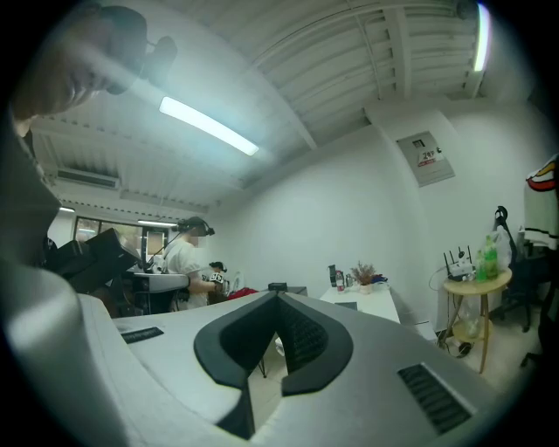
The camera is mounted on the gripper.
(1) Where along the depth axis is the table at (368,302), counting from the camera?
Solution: 0.86 m
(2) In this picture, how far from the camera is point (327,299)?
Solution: 1.16 m
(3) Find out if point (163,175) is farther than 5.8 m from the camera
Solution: No
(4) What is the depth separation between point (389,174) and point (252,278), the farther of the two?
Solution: 1.19 m
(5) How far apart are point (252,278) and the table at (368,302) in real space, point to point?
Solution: 2.21 m
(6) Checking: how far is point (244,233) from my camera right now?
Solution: 2.96 m
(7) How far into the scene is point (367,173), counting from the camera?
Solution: 1.61 m
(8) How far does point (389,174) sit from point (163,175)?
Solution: 4.23 m
